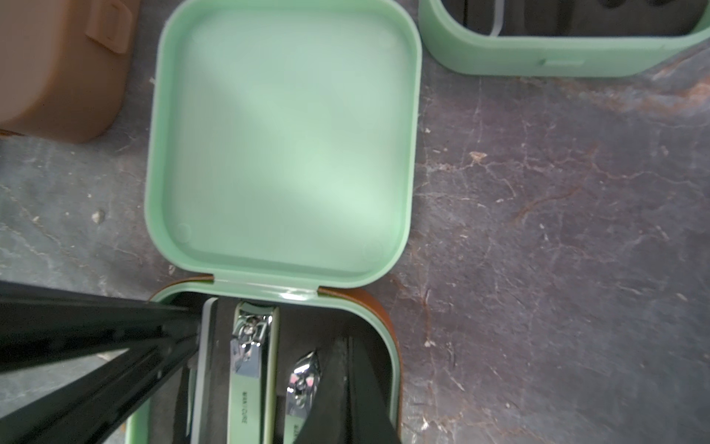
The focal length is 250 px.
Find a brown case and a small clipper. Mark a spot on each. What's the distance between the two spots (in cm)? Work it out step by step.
Brown case: pixel (65, 40), depth: about 10.1 cm
Small clipper: pixel (255, 333), depth: about 10.0 cm
Difference across the image: about 13.5 cm
Depth difference = 10.1 - 10.0 = 0.1 cm
Distance = sqrt(difference across the image^2 + depth difference^2) = sqrt(13.5^2 + 0.1^2) = 13.5 cm
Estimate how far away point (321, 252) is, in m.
0.109
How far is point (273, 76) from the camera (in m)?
0.113
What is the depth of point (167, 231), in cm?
10.9
